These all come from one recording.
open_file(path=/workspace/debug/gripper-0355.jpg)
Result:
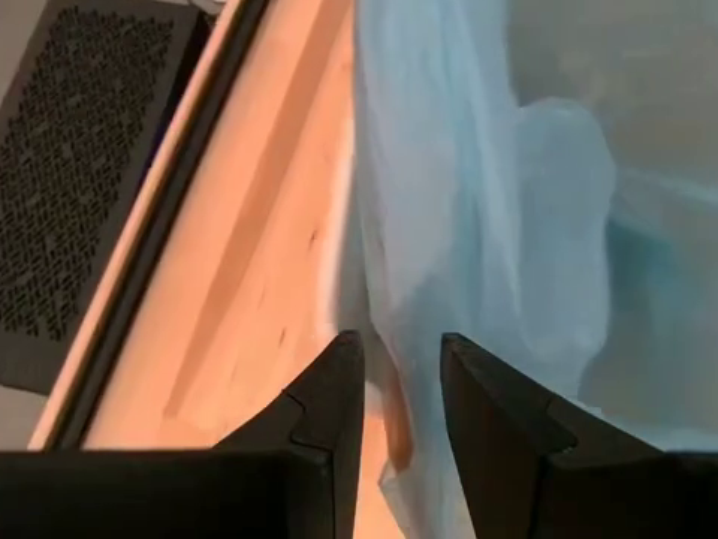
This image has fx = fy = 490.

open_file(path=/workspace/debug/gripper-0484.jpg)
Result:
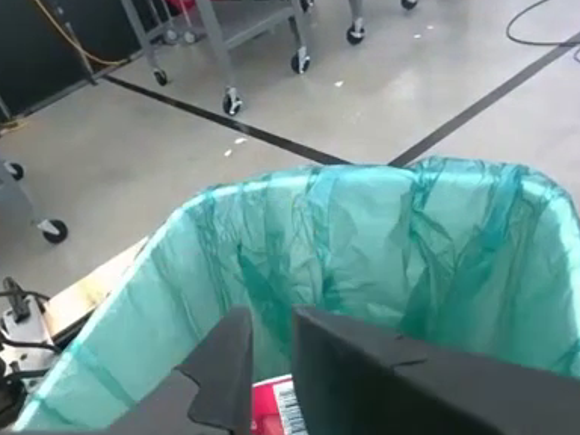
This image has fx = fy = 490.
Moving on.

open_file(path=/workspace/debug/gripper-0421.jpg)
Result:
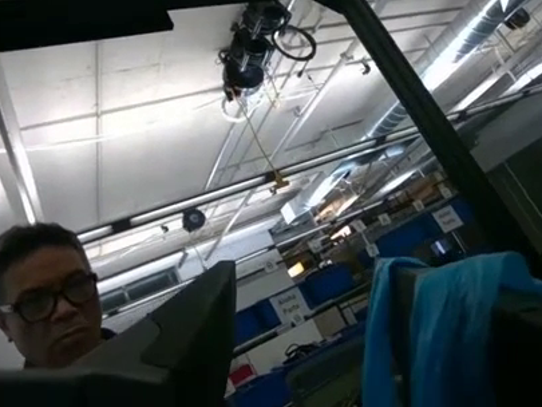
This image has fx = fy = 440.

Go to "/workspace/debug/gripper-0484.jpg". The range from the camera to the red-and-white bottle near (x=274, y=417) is 9.9 inches.
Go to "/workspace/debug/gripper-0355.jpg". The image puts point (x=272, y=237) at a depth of 17.0 inches.
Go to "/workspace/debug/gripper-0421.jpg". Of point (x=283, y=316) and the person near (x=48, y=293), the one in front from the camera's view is the person near (x=48, y=293).
